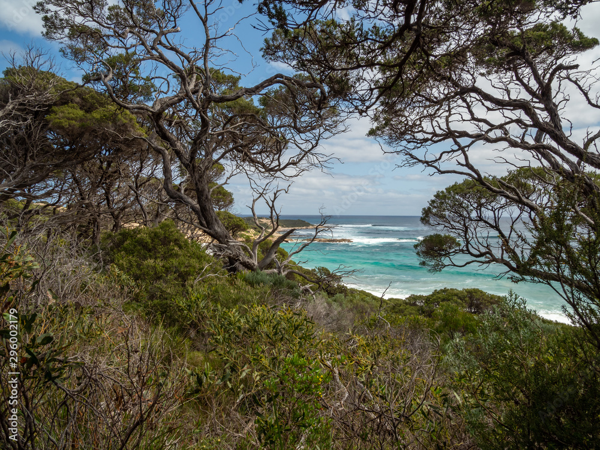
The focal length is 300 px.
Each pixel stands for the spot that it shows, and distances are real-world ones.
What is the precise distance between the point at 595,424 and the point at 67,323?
11.1 ft

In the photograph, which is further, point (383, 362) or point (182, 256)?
point (182, 256)

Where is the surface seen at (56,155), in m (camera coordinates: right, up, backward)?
(-7.15, 2.04, -8.72)

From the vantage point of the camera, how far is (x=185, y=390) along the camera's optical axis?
8.09 feet

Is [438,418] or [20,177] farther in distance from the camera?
[20,177]

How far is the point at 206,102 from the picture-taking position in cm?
675

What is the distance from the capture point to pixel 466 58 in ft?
17.6

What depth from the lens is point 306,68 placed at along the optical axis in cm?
457

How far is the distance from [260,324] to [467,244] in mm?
9116

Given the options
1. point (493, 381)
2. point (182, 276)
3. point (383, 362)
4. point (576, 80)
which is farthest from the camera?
point (576, 80)

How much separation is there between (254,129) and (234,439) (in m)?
8.18

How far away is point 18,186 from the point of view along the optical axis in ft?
26.7

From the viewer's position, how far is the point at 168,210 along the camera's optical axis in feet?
40.2

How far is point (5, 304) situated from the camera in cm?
147

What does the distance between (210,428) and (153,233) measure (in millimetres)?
4773

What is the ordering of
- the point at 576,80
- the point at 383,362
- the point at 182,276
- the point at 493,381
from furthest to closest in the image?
the point at 576,80 > the point at 182,276 > the point at 383,362 > the point at 493,381

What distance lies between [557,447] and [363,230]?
7154cm

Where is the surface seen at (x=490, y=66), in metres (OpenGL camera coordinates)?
(4.54, 3.77, -7.07)

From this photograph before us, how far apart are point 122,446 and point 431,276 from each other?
31.1 m

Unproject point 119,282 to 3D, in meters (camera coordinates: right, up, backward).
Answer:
(-2.90, -0.92, -4.75)

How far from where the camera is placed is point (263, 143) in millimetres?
8883

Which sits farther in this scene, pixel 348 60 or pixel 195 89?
pixel 195 89

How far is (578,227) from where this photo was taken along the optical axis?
1979mm
